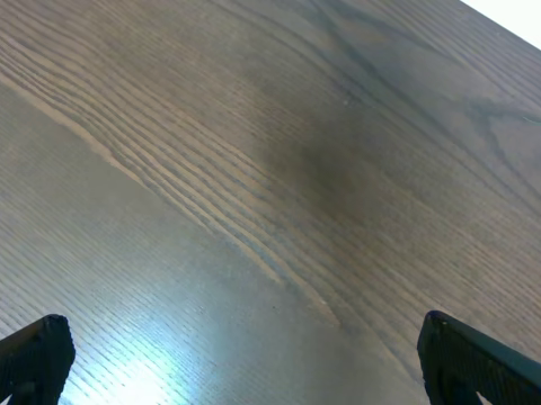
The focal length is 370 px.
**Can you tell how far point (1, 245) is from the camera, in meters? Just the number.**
0.301

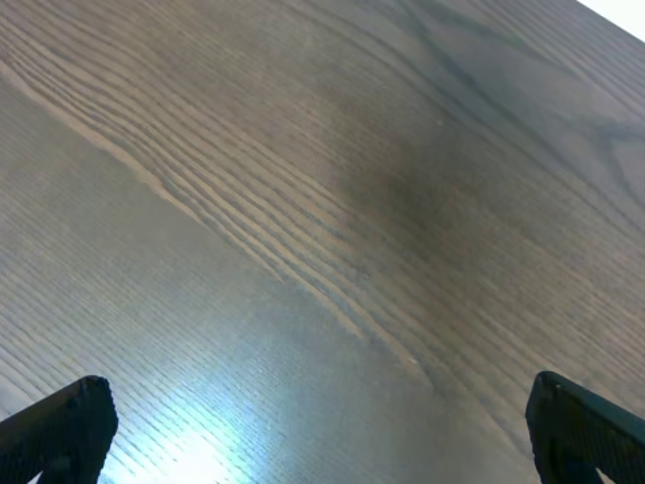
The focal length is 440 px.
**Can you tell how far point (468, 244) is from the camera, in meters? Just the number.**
0.346

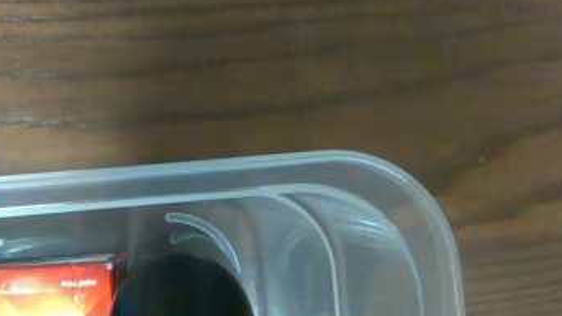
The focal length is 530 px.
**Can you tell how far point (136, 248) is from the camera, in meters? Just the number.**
0.170

